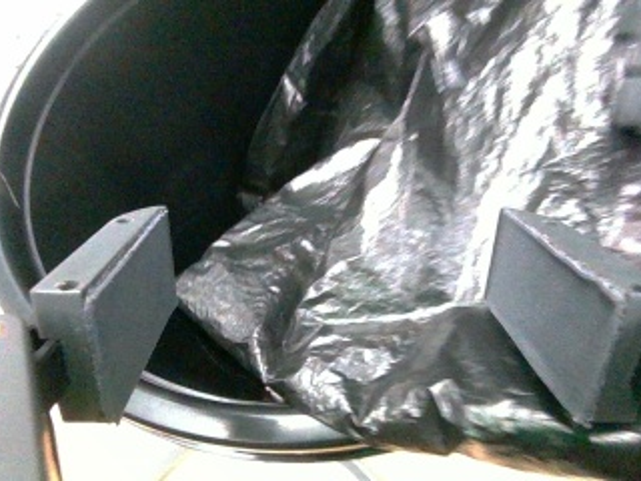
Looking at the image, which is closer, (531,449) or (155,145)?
(531,449)

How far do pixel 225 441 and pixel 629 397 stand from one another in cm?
9.1

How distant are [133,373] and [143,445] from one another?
13.12 inches

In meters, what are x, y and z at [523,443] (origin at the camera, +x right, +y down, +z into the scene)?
(0.039, 0.040, 0.085)

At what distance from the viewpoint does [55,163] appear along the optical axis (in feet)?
0.610

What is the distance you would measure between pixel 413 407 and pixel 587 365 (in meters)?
0.037

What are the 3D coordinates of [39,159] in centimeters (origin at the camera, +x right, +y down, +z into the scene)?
(-11.8, -3.4, 17.7)

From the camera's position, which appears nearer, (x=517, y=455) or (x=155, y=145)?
(x=517, y=455)

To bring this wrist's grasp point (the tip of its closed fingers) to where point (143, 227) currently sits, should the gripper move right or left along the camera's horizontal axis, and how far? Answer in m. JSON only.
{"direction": "left", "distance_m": 0.045}

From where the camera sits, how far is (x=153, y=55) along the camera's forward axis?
0.229m

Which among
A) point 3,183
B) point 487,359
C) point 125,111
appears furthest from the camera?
point 125,111

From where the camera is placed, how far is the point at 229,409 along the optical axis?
0.120m

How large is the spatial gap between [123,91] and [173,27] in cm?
4.5

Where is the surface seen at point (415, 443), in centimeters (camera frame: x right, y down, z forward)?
(2.1, 4.5, 9.7)

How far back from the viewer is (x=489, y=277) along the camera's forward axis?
114 mm

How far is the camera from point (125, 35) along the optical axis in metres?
0.213

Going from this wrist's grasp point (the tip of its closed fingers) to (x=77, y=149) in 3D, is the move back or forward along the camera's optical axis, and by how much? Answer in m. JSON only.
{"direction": "forward", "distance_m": 0.089}

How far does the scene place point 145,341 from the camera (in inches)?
3.74

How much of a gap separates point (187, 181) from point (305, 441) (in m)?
0.200

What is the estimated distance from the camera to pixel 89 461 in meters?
0.367

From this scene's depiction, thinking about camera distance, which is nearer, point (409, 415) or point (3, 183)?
point (409, 415)

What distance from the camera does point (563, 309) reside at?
0.277 feet

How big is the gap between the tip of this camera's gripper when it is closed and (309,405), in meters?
0.043

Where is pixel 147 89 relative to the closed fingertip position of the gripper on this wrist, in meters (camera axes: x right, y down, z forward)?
(-0.100, -0.085, 0.122)

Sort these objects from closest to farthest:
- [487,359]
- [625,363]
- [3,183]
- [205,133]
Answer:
[625,363]
[487,359]
[3,183]
[205,133]

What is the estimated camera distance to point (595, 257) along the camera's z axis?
0.272 ft
